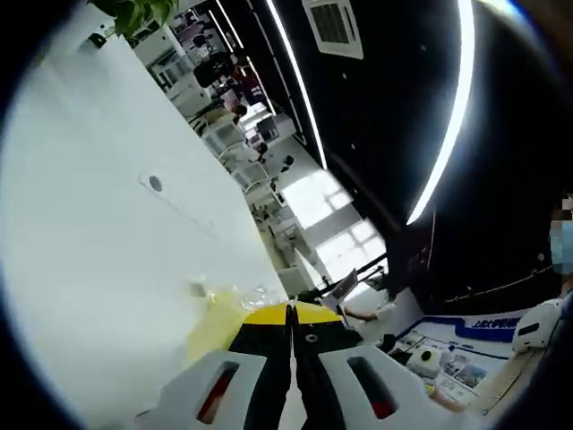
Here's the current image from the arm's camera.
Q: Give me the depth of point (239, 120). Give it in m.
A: 2.34
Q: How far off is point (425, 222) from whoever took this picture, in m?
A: 0.79
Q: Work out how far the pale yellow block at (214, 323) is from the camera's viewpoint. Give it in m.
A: 0.28
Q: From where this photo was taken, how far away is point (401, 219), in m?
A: 3.64
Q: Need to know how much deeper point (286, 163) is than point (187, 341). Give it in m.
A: 3.47
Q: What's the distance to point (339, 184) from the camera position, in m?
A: 5.71
